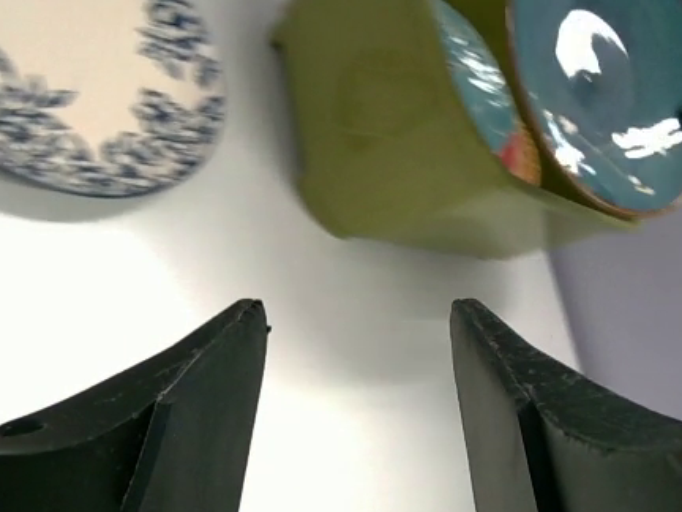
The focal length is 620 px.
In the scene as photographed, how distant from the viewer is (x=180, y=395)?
0.091 metres

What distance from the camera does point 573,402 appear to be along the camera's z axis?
0.266 feet

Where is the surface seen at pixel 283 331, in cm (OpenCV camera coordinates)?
(-4.0, 5.2, 43.7)

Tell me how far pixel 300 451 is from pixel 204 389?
32.7 cm

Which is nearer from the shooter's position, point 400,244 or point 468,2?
point 400,244

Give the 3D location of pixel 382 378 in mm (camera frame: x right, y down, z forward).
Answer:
(34, 98, 497)

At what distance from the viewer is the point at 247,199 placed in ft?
1.491

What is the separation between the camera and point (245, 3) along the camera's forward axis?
0.532 metres

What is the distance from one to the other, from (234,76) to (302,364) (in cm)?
23.0

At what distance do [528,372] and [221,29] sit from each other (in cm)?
46.8

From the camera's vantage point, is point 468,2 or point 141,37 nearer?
point 141,37

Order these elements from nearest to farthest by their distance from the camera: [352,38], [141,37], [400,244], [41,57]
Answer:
[41,57]
[141,37]
[352,38]
[400,244]

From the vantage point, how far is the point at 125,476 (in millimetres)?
73

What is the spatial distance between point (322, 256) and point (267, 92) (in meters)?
0.145

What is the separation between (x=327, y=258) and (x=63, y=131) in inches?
8.52

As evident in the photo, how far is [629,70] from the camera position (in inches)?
17.43

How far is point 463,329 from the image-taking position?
0.426 feet

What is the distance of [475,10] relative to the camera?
63.8cm

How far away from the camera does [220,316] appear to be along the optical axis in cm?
13.2

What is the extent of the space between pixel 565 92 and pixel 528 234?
190 millimetres

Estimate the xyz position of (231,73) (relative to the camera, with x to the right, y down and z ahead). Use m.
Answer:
(-0.086, -0.143, 0.488)

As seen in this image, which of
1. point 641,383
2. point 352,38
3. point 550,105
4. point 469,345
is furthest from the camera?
point 641,383

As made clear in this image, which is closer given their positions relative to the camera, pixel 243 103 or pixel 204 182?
pixel 204 182
